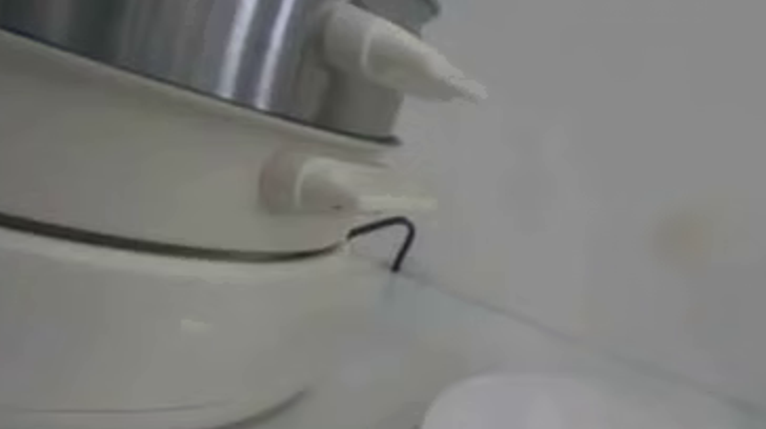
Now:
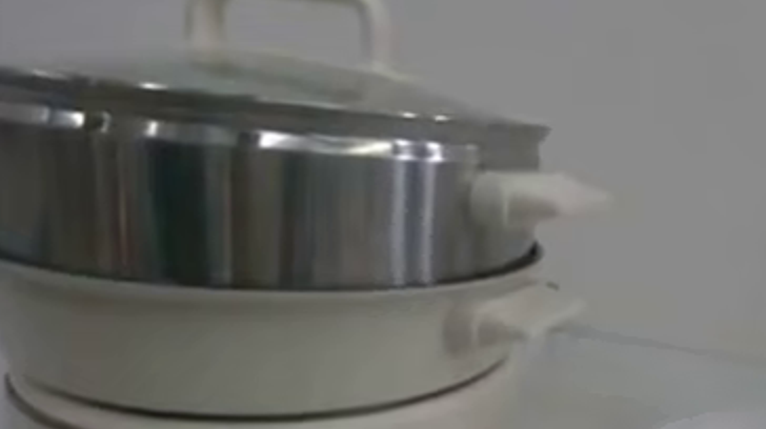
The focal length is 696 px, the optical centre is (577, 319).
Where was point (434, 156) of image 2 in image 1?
out of view
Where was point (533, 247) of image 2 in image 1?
[392, 137]
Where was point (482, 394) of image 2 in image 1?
[295, 278]
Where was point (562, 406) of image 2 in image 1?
[386, 346]
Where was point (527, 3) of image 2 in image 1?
out of view
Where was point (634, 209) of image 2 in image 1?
[510, 172]
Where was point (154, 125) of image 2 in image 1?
out of view
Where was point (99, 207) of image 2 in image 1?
out of view
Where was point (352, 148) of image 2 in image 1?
out of view
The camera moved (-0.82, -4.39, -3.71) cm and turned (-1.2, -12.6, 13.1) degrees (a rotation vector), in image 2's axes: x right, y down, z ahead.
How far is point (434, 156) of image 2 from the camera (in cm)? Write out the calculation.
Match in image 1: out of view, so can't triangulate
Depth ≈ 30.3 cm
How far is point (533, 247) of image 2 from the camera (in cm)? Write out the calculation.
Match in image 1: (392, 137)
Lens distortion: small
With the camera's turn undone = (392, 137) rotated by (1.2, 12.6, -13.1) degrees = (511, 157)
Shift in y = 157 - 247 = -90 px
Pixels from centre = 157 - 319 = -162 px
Depth = (focal length · move down - pixels from centre · move ahead) / shift = (696 · (-4.39) - (-162) · (-3.71)) / (-90) = (-3055.44 - 601.02) / (-90) = -3656.46 / (-90) = 40.6 cm
